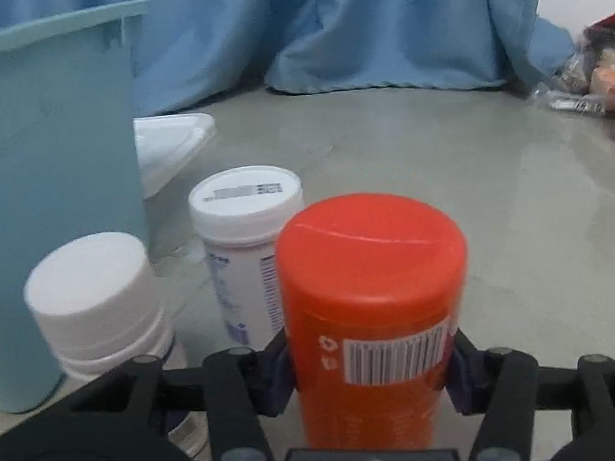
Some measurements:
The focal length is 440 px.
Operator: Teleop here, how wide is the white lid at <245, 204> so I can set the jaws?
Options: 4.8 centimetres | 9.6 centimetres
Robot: 4.8 centimetres
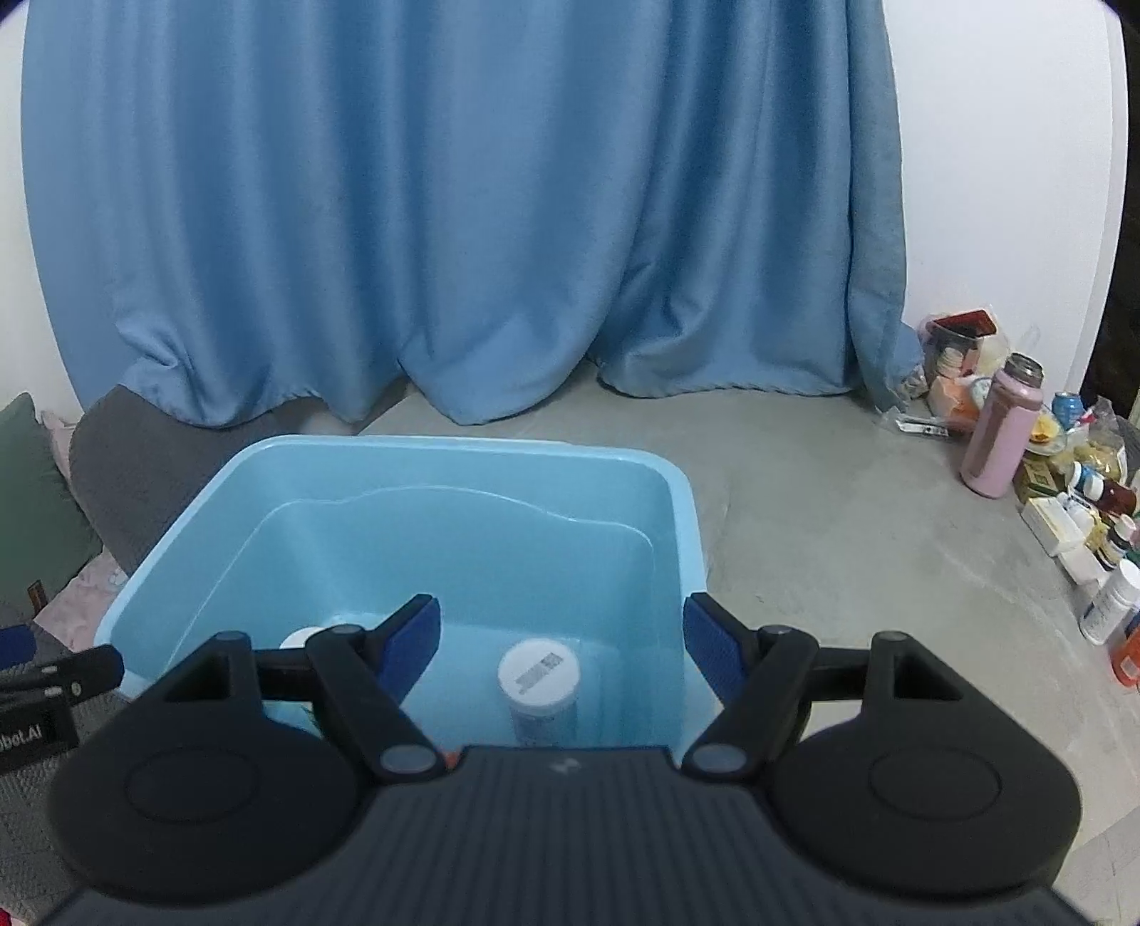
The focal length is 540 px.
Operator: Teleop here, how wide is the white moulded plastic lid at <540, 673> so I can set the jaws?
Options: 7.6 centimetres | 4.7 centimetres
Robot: 4.7 centimetres
